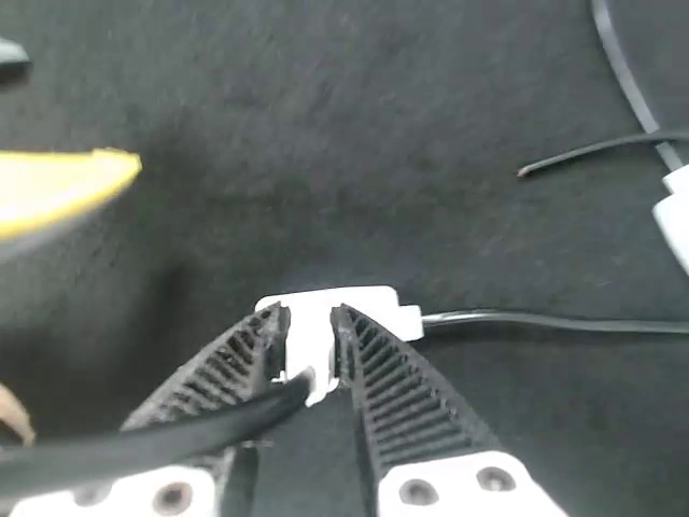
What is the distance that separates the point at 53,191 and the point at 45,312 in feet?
0.222

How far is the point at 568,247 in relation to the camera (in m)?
0.177

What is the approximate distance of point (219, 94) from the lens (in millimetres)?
185

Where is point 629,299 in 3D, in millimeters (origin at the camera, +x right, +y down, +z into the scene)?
(98, 15, 175)

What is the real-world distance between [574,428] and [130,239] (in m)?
0.176

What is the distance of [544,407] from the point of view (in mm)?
174

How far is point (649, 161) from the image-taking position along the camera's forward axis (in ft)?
0.586

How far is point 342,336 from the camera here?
12.1cm

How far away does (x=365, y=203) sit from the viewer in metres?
0.181

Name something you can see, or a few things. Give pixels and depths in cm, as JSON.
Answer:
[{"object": "white socket block", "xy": [325, 324], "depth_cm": 12.9}]

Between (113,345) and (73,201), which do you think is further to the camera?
(113,345)

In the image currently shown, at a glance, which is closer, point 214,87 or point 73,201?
point 73,201

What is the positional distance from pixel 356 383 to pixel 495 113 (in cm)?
12.4

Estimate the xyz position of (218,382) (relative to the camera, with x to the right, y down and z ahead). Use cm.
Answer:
(-2.9, 2.6, 10.1)

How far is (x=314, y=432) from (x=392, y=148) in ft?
0.355

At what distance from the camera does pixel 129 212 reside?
0.602 feet

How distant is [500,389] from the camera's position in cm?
17.4
